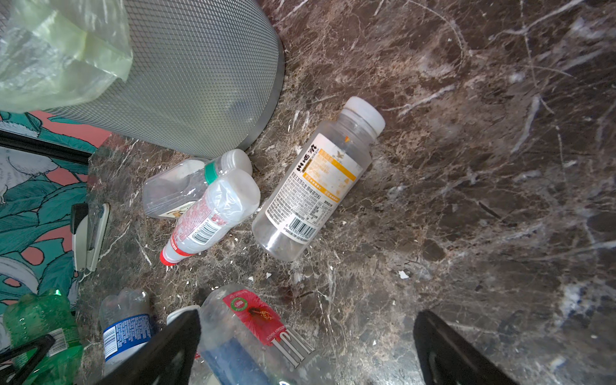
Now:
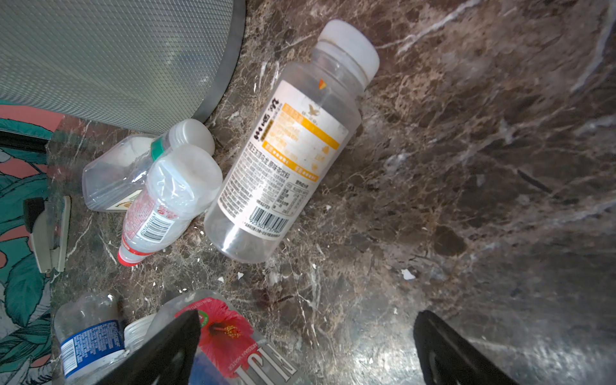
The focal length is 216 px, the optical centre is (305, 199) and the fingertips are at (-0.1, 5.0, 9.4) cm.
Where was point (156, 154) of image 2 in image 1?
[209, 174]
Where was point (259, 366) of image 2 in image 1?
[288, 341]
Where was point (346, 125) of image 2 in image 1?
[361, 165]
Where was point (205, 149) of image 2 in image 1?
[248, 173]
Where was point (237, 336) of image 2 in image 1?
[270, 318]
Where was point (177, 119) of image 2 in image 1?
[222, 146]
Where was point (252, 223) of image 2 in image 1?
[291, 229]
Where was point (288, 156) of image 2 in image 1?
[321, 183]
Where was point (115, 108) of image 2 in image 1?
[175, 136]
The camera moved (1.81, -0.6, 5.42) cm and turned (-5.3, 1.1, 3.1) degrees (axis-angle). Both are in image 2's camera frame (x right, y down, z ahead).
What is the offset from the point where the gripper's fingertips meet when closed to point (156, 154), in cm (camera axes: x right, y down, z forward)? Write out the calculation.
In image 1: (209, 174)
Lens distortion: small
Without the rotation = (209, 174) rotated by (5.3, -1.1, -3.1) degrees = (201, 159)
Parallax in x = 201 - 156 = 45 px
Pixels from centre = 201 - 305 = -104 px
Depth = (focal length * move right - pixels from centre * move ahead) / parallax = (216 * 1.81 - (-104) * 5.42) / 45 = (390.96 - (-563.68)) / 45 = 954.64 / 45 = 21.2 cm
Right of the camera ≈ -14.7 cm
Down from the camera ≈ -4.2 cm
From the fingertips = (right, down, depth) - fingertips = (-14.7, -4.2, 21.2) - (-0.1, 5.0, 9.4) = (-14.6, -9.2, 11.8) cm
Between the fingers? no
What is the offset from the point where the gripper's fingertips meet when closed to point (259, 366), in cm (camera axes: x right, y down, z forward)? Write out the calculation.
In image 1: (288, 341)
Lens distortion: small
Without the rotation = (288, 341) rotated by (5.3, -1.1, -3.1) degrees = (292, 315)
Parallax in y = 315 - 366 = -51 px
Pixels from centre = 315 - 199 = 116 px
Depth = (focal length * move down - pixels from centre * move ahead) / parallax = (216 * (-0.6) - 116 * 5.42) / (-51) = (-129.6 - 628.72) / (-51) = -758.32 / (-51) = 14.9 cm
Right of the camera ≈ -3.2 cm
Down from the camera ≈ 10.8 cm
From the fingertips = (right, down, depth) - fingertips = (-3.2, 10.8, 14.9) - (-0.1, 5.0, 9.4) = (-3.1, 5.8, 5.5) cm
Between the fingers? no
